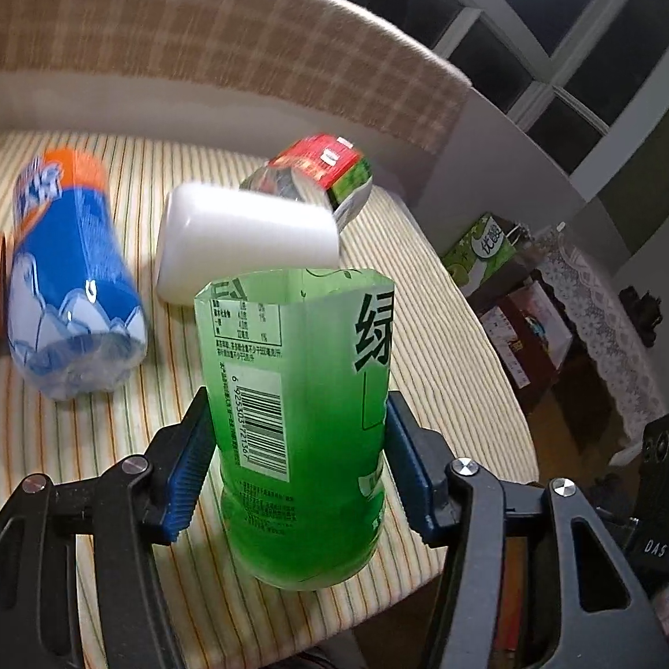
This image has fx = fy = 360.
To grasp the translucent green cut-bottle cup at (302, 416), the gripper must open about 4.8 centimetres.
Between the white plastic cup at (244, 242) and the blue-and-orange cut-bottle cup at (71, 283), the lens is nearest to the blue-and-orange cut-bottle cup.
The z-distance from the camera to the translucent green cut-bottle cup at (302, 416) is 8.1 centimetres.
